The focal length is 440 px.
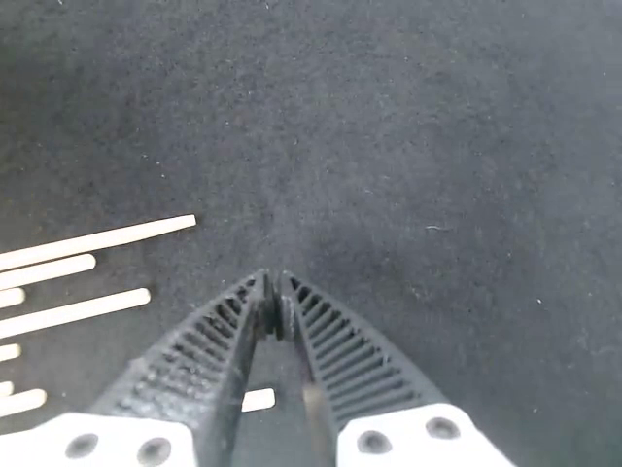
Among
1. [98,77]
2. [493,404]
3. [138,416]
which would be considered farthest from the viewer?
[98,77]

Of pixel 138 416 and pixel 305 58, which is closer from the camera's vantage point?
pixel 138 416

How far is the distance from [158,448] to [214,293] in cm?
8.9

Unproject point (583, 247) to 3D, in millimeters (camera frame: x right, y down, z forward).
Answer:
(106, 8, 170)

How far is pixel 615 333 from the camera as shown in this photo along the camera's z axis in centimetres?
16.1

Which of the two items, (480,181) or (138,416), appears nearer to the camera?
(138,416)

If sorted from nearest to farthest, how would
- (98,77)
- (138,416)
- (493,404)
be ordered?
(138,416) → (493,404) → (98,77)

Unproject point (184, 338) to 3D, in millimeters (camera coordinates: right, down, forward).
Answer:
(-27, 25, 100)

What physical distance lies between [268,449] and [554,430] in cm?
9.9

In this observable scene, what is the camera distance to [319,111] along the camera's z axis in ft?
0.601

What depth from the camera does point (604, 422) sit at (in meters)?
0.154

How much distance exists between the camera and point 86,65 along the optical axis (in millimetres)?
187

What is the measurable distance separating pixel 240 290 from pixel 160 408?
4.3cm

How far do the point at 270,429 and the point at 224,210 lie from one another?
80mm

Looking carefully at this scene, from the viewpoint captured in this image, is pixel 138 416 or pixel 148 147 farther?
pixel 148 147

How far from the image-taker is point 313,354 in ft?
0.323

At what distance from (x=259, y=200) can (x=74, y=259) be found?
0.071 m

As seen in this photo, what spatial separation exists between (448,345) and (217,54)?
0.150 meters

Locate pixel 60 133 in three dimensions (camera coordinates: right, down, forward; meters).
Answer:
(-0.098, -0.038, 0.178)

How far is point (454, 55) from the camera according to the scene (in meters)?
0.191

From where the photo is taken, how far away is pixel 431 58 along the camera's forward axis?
19.1 centimetres

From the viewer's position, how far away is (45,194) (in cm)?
17.1

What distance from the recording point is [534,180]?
17.7 cm
